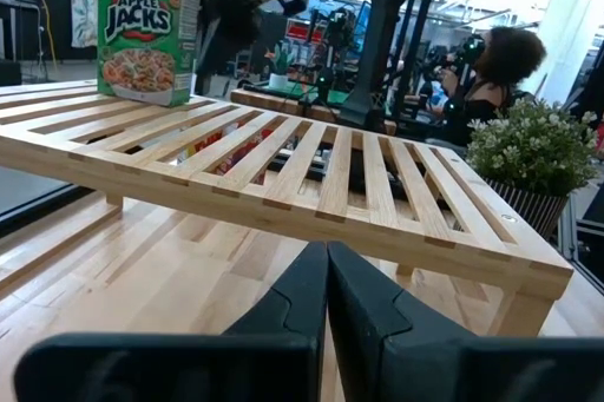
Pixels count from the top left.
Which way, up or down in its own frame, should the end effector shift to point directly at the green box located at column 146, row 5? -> Up
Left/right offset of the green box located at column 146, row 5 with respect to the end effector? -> 13.5 centimeters to the left
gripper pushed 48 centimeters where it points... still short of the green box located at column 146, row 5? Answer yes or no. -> No
